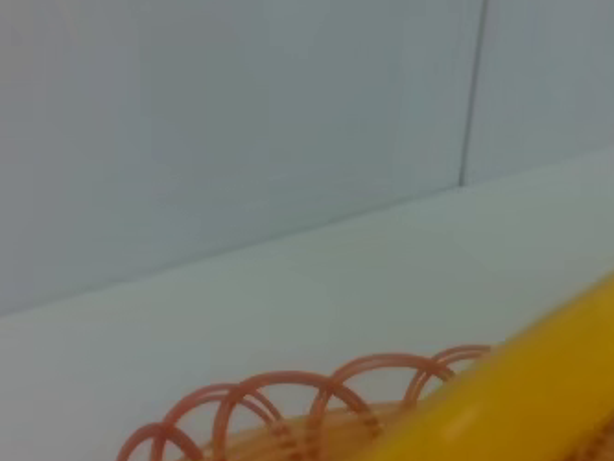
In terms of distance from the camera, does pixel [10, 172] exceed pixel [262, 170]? No.
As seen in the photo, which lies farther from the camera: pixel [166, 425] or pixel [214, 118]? Looks like pixel [214, 118].
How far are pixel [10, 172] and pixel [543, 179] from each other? It's about 14.9 in.
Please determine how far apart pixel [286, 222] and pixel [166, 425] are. Estimated: 11.6 in.
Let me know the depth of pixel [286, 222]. Pixel [286, 222] sits about 22.7 in away.
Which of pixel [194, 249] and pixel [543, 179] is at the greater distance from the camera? Pixel [543, 179] is further.
